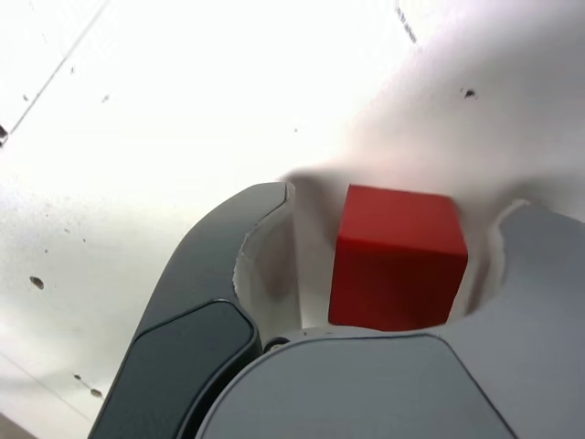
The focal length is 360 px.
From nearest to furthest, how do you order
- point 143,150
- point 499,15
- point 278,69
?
point 499,15, point 278,69, point 143,150

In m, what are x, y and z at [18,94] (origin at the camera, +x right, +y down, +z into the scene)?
(-0.123, -0.057, 0.161)

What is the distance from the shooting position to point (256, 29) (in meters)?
0.12

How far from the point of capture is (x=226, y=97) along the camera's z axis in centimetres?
14.0

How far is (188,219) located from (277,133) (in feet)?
0.21

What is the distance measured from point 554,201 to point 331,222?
0.09m

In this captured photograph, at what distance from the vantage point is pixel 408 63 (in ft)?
0.39

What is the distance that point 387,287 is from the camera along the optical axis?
11.7 cm

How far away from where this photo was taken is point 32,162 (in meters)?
0.18

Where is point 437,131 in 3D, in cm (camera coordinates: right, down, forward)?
(5.3, -3.2, 12.8)

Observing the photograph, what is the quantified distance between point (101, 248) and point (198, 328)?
157mm

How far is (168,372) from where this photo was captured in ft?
0.21

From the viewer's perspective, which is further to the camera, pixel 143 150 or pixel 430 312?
pixel 143 150

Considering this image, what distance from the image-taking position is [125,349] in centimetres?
24.8

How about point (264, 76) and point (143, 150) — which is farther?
point (143, 150)

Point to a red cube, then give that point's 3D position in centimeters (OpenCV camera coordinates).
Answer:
(398,256), at (3.4, 1.1, 11.2)

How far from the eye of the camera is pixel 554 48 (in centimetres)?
10.8

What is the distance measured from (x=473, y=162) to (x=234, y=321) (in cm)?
10.7
